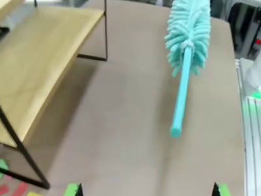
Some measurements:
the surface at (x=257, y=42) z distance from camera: 93.3 in
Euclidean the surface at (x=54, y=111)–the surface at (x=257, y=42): 99.9 in
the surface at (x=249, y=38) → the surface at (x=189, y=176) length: 74.6 in
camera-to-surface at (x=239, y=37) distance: 88.1 in
